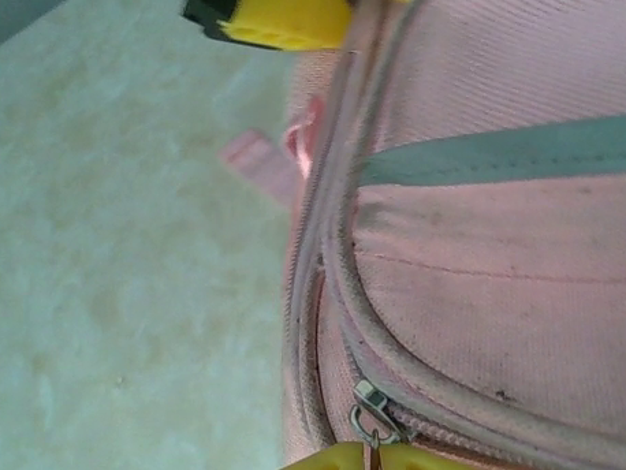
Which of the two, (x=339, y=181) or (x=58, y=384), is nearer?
(x=339, y=181)

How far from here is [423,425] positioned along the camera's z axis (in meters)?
0.08

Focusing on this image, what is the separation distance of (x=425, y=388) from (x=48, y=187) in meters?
0.32

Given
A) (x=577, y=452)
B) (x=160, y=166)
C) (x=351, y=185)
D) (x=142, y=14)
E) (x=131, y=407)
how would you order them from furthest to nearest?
(x=142, y=14)
(x=160, y=166)
(x=131, y=407)
(x=351, y=185)
(x=577, y=452)

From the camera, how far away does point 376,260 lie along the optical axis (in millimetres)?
104

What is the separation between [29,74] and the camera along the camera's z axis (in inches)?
17.39

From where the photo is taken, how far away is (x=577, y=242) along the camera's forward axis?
0.287 ft

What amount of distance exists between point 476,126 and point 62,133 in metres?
0.34

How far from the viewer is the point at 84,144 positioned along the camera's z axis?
362 mm

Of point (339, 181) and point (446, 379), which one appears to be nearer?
point (446, 379)

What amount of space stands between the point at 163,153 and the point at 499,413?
28.6 centimetres

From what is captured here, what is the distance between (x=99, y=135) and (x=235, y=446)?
0.24m

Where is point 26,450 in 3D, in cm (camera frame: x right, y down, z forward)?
(-12.5, 9.5, 24.1)

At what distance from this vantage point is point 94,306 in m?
0.28

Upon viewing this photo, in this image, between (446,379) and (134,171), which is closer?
(446,379)

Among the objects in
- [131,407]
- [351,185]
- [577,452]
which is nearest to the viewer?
[577,452]

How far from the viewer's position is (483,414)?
0.08 meters

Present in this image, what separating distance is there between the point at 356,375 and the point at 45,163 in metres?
0.33

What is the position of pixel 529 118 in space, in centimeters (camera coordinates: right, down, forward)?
(4.3, -2.3, 10.5)

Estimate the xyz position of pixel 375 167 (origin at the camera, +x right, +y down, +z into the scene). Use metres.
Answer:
(0.013, -0.014, 0.115)

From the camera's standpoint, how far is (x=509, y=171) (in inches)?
3.89

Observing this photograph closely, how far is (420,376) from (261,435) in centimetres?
14.0

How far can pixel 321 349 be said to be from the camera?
0.11m
